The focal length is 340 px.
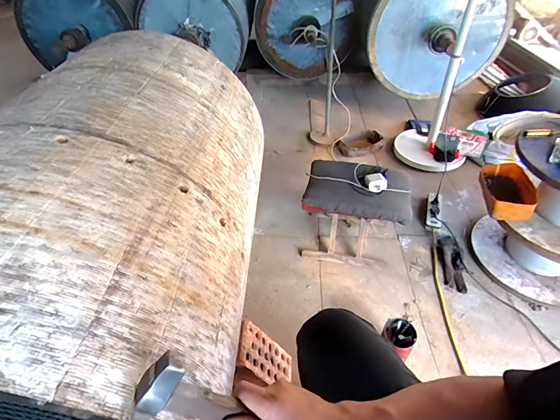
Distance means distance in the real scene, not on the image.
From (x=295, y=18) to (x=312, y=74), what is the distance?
0.993ft

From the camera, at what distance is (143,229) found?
449 millimetres

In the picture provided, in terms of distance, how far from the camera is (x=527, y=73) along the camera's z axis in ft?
5.68

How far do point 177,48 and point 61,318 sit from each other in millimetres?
686

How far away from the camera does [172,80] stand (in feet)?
2.32

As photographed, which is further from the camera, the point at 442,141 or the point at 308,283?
the point at 442,141

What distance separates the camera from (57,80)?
2.074ft

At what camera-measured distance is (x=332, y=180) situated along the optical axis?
1.08 meters

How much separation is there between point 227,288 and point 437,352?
28.11 inches

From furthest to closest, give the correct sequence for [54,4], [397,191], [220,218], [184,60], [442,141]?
[54,4]
[442,141]
[397,191]
[184,60]
[220,218]

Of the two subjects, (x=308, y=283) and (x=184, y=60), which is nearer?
(x=184, y=60)

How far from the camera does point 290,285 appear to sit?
112.5cm

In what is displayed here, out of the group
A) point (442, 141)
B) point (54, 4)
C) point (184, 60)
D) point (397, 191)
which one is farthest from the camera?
point (54, 4)

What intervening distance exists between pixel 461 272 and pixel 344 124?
891 millimetres

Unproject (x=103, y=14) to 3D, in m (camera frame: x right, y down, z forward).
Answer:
(-0.899, -0.996, 1.719)

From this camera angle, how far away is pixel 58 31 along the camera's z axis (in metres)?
1.77

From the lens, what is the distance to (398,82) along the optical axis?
5.566 feet

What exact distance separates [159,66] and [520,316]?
119.9 centimetres

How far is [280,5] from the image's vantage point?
5.869ft

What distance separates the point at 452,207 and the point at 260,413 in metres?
1.25

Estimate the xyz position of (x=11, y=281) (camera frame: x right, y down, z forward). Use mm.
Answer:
(-263, 70, 332)

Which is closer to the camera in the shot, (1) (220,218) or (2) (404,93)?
(1) (220,218)

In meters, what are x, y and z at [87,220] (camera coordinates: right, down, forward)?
(-0.234, 0.013, 0.412)
